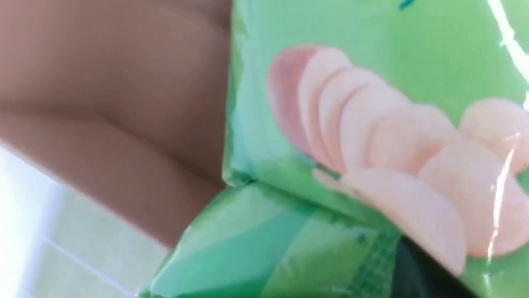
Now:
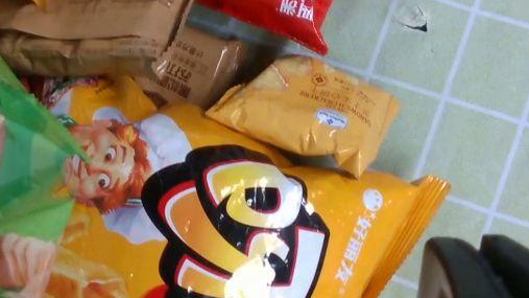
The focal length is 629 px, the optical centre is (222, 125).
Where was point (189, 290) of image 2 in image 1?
out of view
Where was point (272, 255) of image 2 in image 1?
out of view
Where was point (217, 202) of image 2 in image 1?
out of view
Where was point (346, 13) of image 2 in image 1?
out of view
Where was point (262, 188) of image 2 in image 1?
out of view
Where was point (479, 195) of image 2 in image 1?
out of view
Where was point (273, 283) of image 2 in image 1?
out of view
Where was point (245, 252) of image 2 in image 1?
out of view
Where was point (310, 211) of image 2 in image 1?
out of view
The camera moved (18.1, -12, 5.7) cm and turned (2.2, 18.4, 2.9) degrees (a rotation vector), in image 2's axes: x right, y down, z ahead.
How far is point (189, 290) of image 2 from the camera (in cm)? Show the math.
In image 1: out of view, so can't triangulate
Estimated depth: about 26.4 cm
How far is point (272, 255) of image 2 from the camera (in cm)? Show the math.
In image 1: out of view, so can't triangulate
Estimated depth: about 27.0 cm
